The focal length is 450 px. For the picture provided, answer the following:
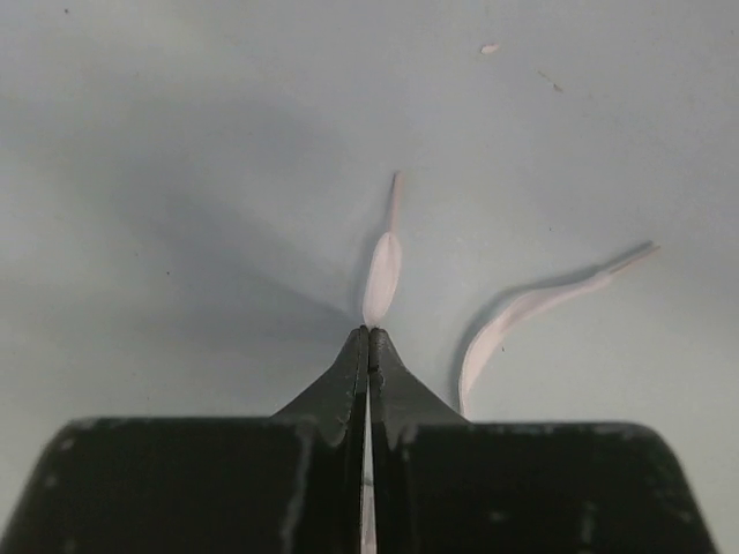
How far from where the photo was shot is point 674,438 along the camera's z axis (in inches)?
6.72

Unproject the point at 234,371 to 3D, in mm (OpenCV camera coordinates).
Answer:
(-47, 31, 154)

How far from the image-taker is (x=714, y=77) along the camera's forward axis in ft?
0.422

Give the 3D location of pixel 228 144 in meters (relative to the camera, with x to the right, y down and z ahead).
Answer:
(-0.042, -0.039, 0.130)

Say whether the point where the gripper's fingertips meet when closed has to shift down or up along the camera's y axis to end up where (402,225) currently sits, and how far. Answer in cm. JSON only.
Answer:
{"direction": "up", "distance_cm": 3.5}

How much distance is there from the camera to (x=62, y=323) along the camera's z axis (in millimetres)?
146

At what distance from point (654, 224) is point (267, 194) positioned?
0.399ft

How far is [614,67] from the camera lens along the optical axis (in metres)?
0.127

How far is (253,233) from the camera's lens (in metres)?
0.139

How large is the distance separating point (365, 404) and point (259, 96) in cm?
9.0

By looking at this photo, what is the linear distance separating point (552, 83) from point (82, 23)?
129mm

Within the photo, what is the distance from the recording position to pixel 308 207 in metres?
0.137

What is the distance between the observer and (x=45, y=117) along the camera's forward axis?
12.6cm

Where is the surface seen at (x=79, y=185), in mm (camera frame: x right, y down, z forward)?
(-87, -28, 132)

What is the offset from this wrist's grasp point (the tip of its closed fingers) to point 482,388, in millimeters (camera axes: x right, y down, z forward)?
(40, 21, 11)

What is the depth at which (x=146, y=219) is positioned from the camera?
0.136 meters

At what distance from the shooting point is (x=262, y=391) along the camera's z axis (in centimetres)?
15.7

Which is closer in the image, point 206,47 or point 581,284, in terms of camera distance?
point 206,47

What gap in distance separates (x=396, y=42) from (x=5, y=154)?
116 mm

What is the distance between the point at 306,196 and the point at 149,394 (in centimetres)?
8.9

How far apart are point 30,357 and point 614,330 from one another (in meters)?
0.198

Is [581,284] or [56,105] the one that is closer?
[56,105]

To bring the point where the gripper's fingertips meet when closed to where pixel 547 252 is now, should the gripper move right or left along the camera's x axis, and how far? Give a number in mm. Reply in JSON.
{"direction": "right", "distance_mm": 58}

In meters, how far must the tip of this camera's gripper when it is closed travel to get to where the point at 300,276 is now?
0.029

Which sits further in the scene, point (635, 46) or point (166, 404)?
point (166, 404)
